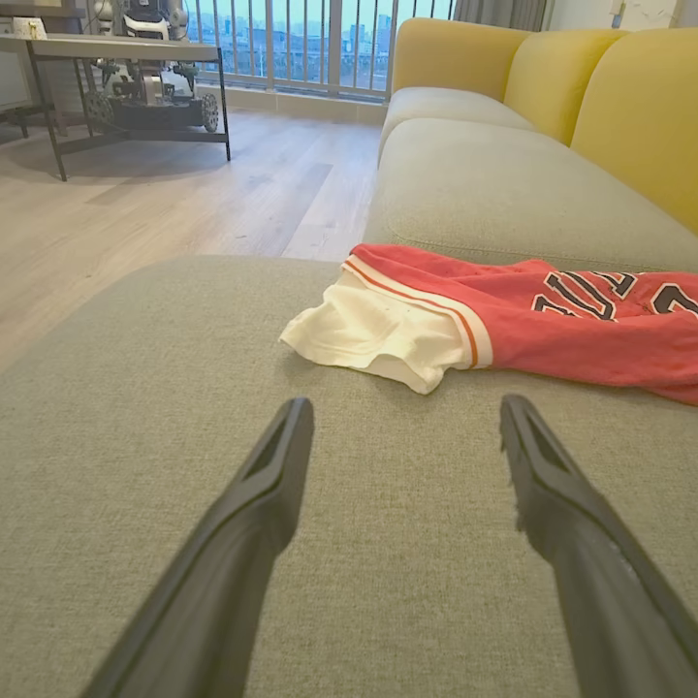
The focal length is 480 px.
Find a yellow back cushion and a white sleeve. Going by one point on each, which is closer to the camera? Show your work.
Yellow back cushion: at (555, 59), depth ≈ 174.3 cm
White sleeve: at (370, 333), depth ≈ 32.5 cm
Depths: 32.5 < 174.3
Closer to the camera: white sleeve
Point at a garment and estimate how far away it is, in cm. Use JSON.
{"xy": [672, 333], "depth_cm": 31.0}
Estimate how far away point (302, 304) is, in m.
0.387
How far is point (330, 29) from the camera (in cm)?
336.5
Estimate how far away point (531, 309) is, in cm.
32.6
